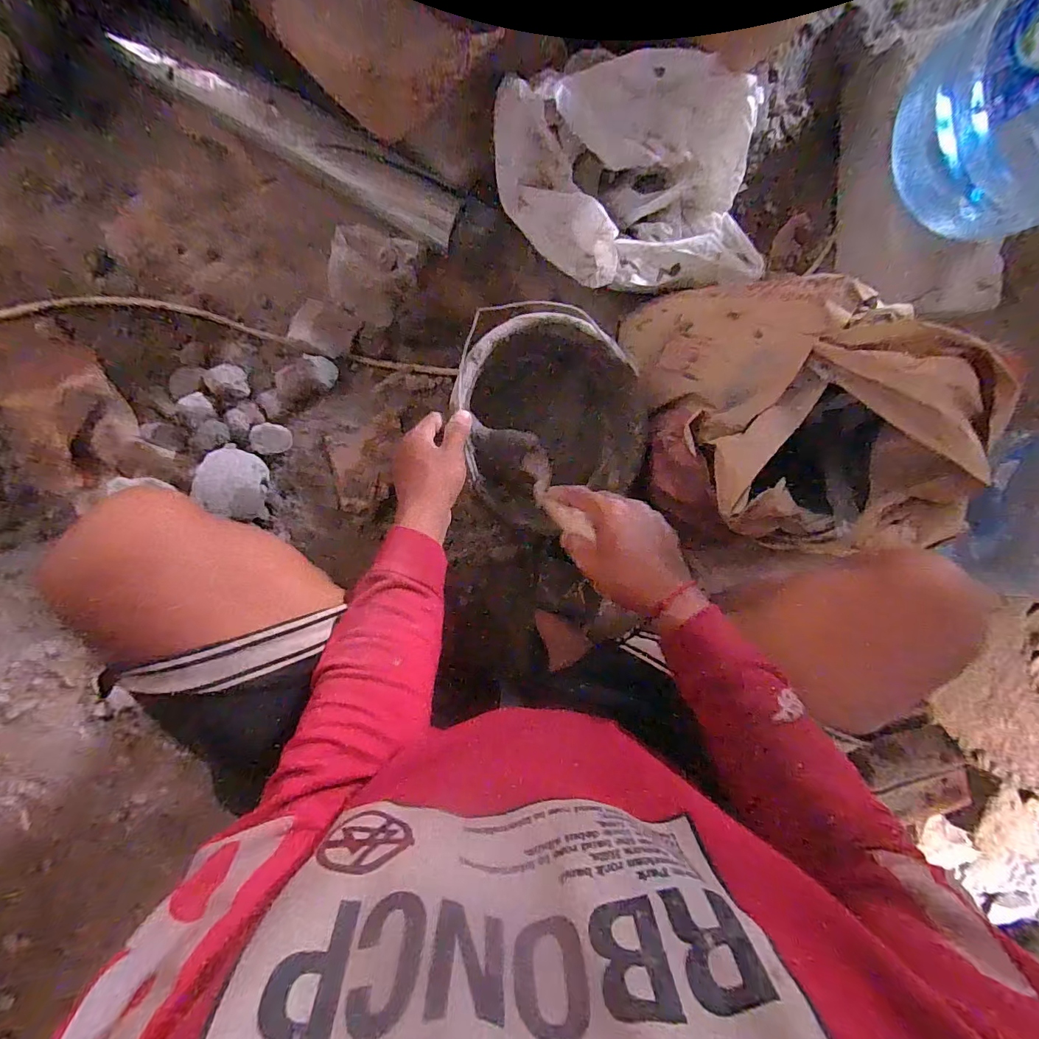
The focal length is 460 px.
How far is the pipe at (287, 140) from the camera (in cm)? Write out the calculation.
Edge pixels: (116, 29), (453, 229)
True span ≈ 46.7 cm
Apparent span = √((453 − 116)² + (229 − 29)²) = 392 px
Distance from the camera = focal length × true span ÷ apparent span = 460 × 46.7 ÷ 392 = 54.8 cm
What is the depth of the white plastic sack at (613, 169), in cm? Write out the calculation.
Edge pixels: (494, 169), (746, 169)
True span ≈ 31.4 cm
Apparent span = 746 − 494 = 252 px
Distance from the camera = focal length × true span ÷ apparent span = 460 × 31.4 ÷ 252 = 57.3 cm
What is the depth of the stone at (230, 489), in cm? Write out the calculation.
Edge pixels: (191, 484), (269, 484)
True span ≈ 10.3 cm
Apparent span = 269 − 191 = 78 px
Distance from the camera = focal length × true span ÷ apparent span = 460 × 10.3 ÷ 78 = 60.7 cm
